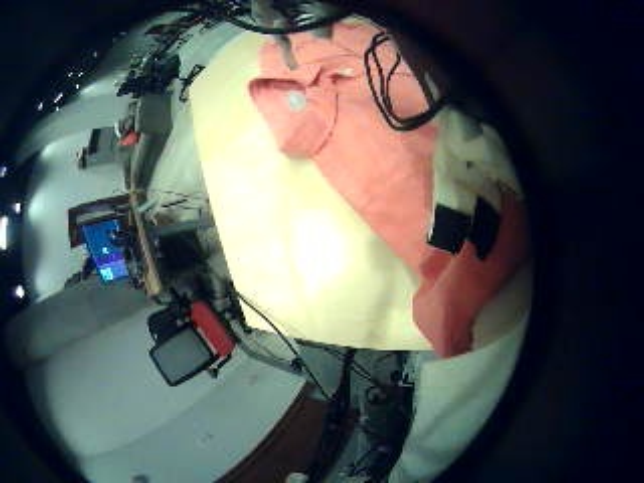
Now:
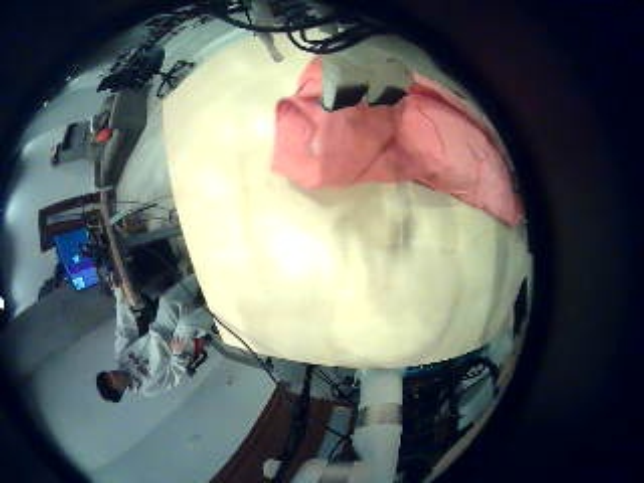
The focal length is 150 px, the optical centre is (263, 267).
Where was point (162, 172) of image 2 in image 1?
[192, 172]
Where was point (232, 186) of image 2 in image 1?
[262, 134]
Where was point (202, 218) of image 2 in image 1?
[230, 175]
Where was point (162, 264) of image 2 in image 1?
[192, 260]
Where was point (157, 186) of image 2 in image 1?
[189, 184]
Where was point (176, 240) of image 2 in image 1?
[205, 233]
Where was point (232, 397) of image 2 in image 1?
[252, 398]
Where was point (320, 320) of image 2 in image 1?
[374, 280]
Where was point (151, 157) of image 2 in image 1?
[181, 158]
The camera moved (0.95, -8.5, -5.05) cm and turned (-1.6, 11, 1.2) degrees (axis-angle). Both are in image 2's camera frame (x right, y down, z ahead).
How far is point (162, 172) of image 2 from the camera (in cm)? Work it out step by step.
In image 1: (192, 172)
Lens distortion: too large to triangulate
Depth by eye ≈ 140.8 cm
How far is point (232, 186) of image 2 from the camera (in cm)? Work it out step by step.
In image 1: (262, 134)
Lens distortion: too large to triangulate
Depth by eye ≈ 23.5 cm
